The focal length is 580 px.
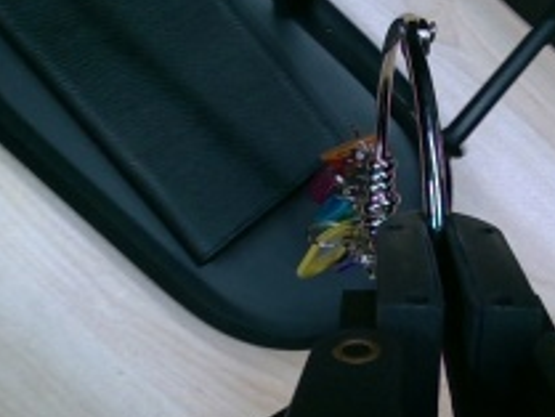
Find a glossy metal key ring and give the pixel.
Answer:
(434, 123)

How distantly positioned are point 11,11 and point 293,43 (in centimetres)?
13.6

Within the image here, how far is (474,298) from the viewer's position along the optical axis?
0.077 metres

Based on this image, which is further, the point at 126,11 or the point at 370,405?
the point at 126,11

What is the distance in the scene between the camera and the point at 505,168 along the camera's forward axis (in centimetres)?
30.2

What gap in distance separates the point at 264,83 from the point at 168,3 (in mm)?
63

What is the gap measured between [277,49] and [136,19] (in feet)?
0.237

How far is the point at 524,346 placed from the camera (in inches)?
2.91

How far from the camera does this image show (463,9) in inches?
12.19

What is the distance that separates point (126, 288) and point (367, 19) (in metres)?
0.190

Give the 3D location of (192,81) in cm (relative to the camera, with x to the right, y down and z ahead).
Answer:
(-4.1, -6.5, 31.4)

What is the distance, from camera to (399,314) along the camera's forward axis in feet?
0.256

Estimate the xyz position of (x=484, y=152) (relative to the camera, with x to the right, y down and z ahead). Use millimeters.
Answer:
(113, -31, 303)

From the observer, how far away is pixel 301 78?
31.0 cm

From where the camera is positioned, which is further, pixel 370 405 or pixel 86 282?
pixel 86 282

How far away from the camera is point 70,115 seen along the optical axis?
312 millimetres

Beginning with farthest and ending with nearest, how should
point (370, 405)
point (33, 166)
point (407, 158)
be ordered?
point (33, 166) → point (407, 158) → point (370, 405)

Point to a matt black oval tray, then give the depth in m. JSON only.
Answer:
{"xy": [67, 163], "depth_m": 0.316}

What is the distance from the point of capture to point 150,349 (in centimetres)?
31.0
